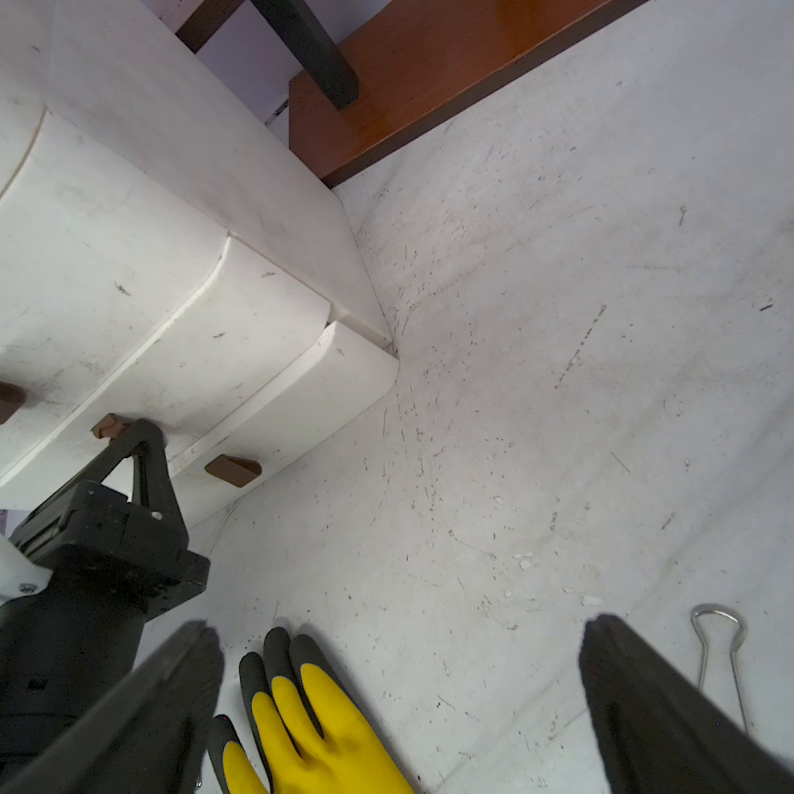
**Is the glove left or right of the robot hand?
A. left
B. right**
A

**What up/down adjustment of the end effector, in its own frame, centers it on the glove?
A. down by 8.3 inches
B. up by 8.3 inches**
A

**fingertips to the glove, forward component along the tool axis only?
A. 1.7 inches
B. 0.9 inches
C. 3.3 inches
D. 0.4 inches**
C

